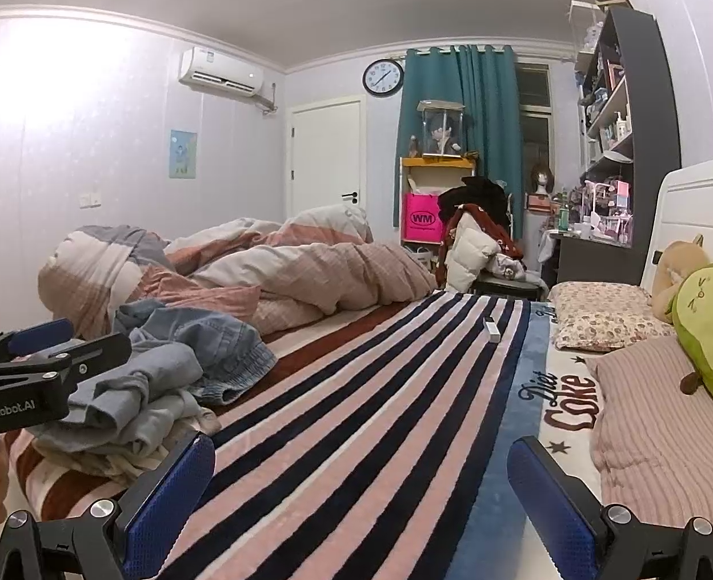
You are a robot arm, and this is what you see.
Q1. Which one is closer up, the spot at pixel 585,422 or the spot at pixel 557,128?
A1. Closer: the spot at pixel 585,422

Q2. How far into the scene is the spot at pixel 339,532, counting from the camera (inches)?
A2. About 11.8 inches.

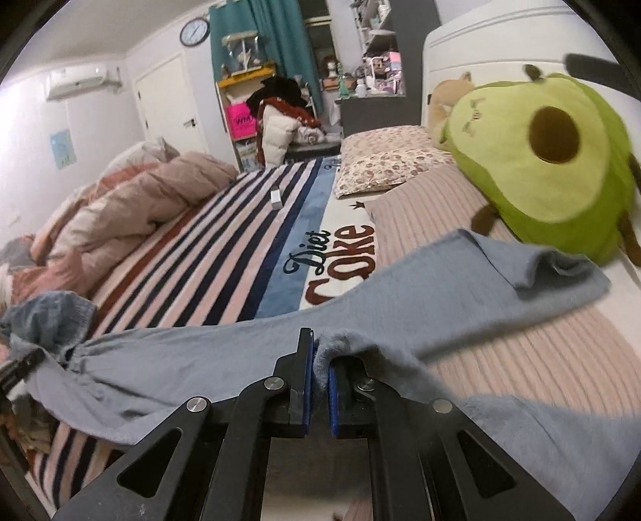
Q3. Which one is closer up, the spot at pixel 374,414 or the spot at pixel 414,259?
A3. Closer: the spot at pixel 374,414

Q4. How far into the scene is the spot at pixel 258,176, counting from the camera (inches)?
A4. About 39.3 inches.

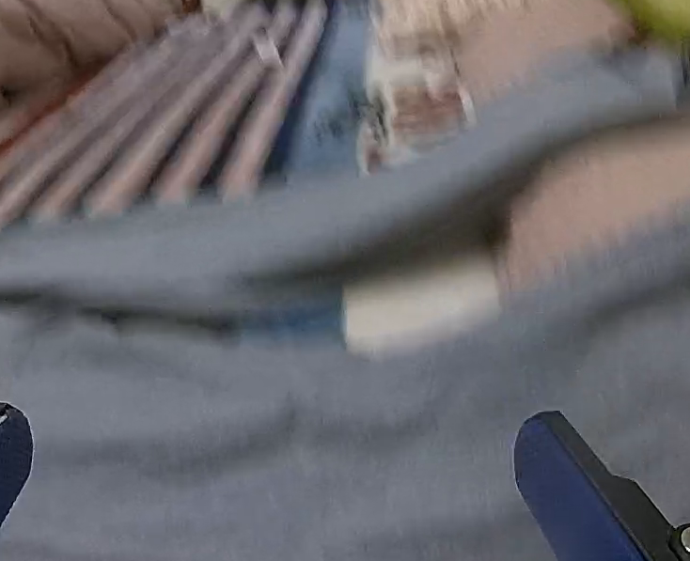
Q5. Which one is closer up, the spot at pixel 156,443 or the spot at pixel 370,291?
A5. Closer: the spot at pixel 156,443

Q6. How far into the scene is the spot at pixel 417,238, counting from the camera (inches)?
A6. About 14.8 inches.

